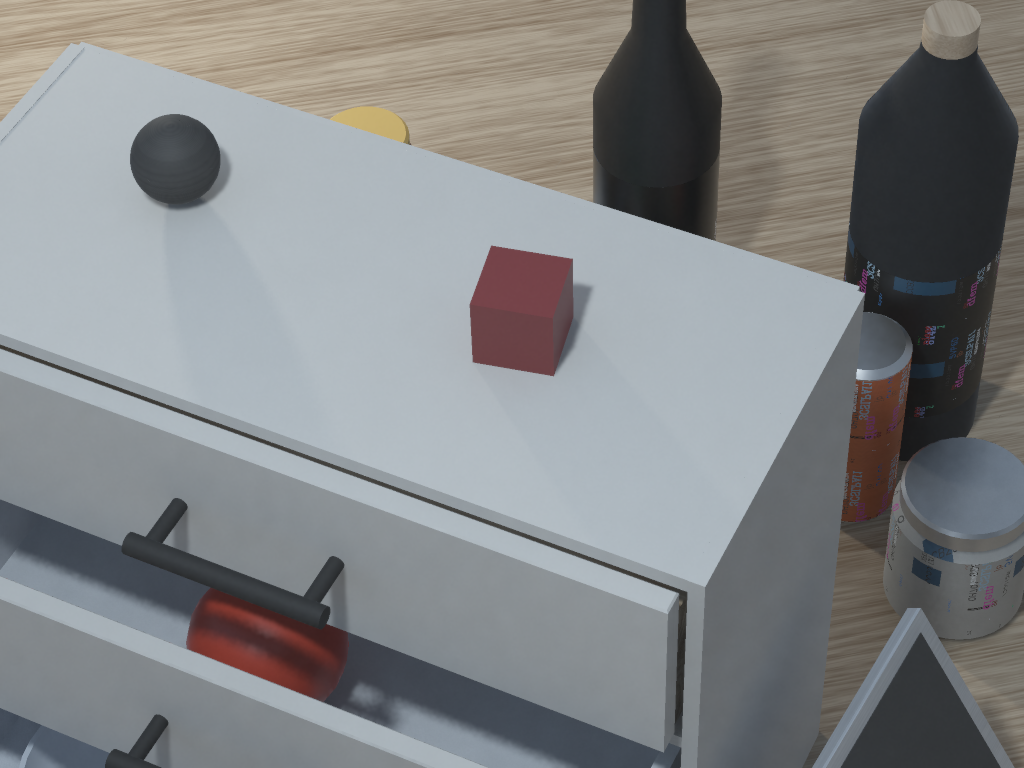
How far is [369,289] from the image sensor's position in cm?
122.8

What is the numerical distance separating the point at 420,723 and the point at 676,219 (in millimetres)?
392

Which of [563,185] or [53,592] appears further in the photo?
[563,185]

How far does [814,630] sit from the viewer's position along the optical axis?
1368mm

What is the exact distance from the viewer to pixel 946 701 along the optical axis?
1.321 meters

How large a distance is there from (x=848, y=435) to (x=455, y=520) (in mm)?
237

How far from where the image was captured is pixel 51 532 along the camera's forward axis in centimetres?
142.8

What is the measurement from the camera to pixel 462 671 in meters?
1.215

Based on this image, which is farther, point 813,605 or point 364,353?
point 813,605

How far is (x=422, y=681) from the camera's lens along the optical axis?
4.448 ft

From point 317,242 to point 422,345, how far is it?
85 millimetres

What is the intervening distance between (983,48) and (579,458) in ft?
2.677

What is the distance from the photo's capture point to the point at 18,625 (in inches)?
50.44

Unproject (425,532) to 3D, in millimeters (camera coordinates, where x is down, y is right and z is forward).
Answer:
(64, -38, 1150)

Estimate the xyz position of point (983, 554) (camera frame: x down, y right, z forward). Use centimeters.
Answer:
(9.4, 26.0, 146.2)

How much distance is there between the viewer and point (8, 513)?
1.400 m

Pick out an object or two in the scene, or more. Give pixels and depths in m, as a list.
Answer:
- bottle (934, 216): 1.458 m
- ball (175, 159): 1.238 m

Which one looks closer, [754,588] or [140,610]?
[754,588]
